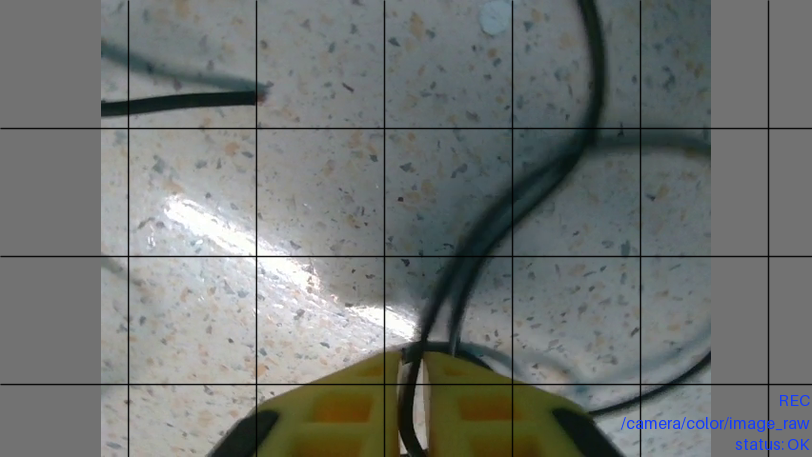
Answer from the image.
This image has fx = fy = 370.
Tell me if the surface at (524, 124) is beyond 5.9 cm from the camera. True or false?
True

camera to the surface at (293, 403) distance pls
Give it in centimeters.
6.6 cm

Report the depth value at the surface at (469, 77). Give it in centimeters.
9.0 cm

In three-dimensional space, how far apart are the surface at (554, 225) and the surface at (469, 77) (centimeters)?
4.6 cm

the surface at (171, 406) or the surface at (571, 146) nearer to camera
The surface at (571, 146)

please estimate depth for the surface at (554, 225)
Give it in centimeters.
10.3 cm

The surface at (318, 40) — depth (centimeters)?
8.6 cm

